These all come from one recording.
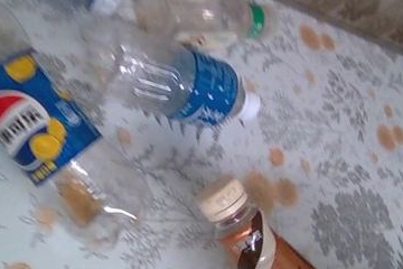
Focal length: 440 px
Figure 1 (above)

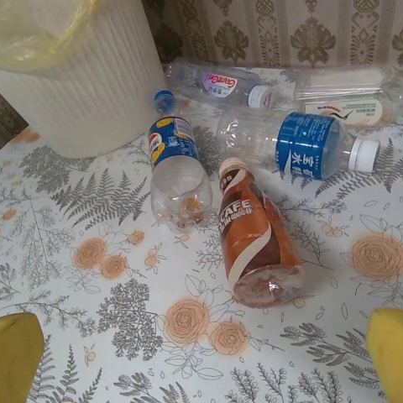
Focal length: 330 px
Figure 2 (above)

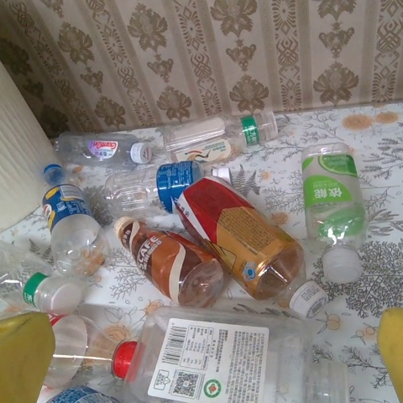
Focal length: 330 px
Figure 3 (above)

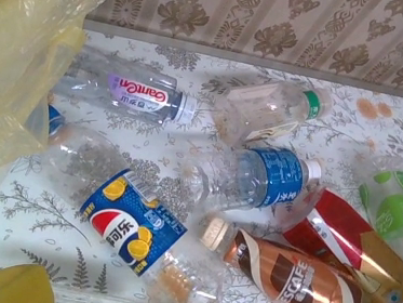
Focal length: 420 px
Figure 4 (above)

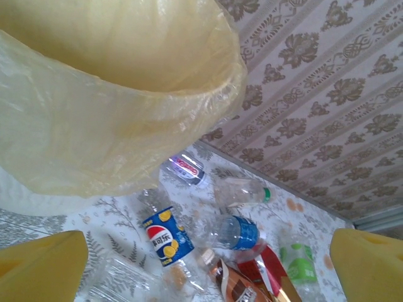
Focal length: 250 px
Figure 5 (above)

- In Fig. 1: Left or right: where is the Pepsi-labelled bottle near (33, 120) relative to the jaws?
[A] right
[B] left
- B
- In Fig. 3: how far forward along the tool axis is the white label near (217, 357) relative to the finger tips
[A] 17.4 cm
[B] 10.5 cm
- B
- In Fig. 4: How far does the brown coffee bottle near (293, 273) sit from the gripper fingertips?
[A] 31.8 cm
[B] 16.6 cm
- A
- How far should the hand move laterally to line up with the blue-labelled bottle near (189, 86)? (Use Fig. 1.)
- left by 0.1 cm
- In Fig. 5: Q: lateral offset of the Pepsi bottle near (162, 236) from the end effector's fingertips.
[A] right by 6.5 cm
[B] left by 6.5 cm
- B
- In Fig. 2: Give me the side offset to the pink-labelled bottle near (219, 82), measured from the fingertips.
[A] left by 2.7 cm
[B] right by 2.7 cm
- B
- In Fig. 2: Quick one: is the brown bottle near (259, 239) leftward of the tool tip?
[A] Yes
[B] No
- B
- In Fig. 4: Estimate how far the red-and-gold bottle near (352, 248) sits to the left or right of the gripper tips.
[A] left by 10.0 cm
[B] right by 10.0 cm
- B
